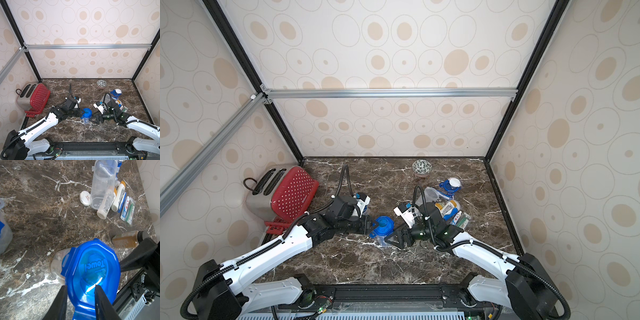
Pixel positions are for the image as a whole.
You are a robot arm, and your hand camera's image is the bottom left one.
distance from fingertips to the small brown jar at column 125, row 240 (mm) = 257
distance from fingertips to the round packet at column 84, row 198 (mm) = 263
